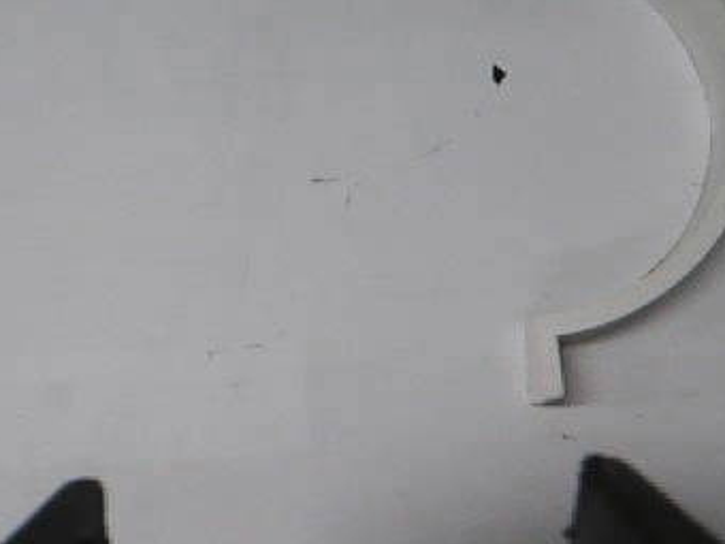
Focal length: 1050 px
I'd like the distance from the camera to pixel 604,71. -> Roughly 0.299 m.
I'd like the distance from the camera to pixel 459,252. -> Roughly 0.289 m.
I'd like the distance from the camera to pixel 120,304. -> Roughly 0.289 m.
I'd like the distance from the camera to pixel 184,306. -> Roughly 0.288 m.
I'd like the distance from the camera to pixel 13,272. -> Roughly 0.291 m.
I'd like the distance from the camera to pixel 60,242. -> Roughly 0.293 m.
